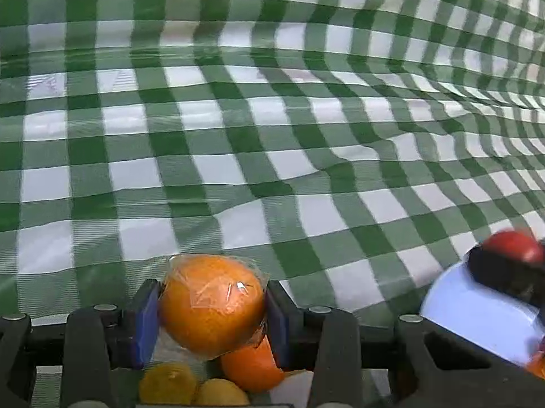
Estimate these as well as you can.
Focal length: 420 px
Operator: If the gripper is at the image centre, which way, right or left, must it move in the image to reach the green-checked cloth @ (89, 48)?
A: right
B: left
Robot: B
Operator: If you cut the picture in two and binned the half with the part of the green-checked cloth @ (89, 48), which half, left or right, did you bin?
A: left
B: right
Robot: A
